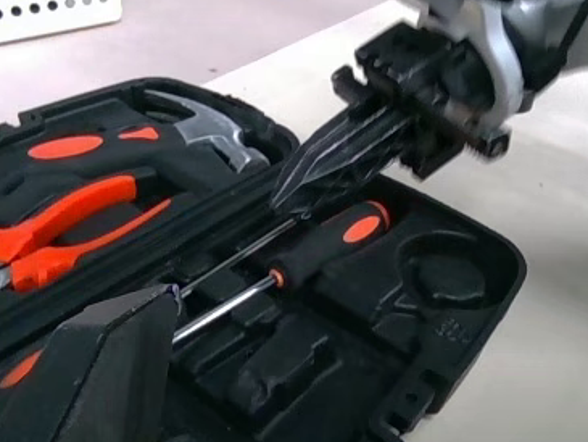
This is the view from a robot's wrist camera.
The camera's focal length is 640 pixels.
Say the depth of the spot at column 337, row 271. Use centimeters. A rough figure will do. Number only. 30
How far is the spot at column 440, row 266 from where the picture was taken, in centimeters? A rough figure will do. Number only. 31
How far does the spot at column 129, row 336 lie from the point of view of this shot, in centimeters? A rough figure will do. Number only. 8
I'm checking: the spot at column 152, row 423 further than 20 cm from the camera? No
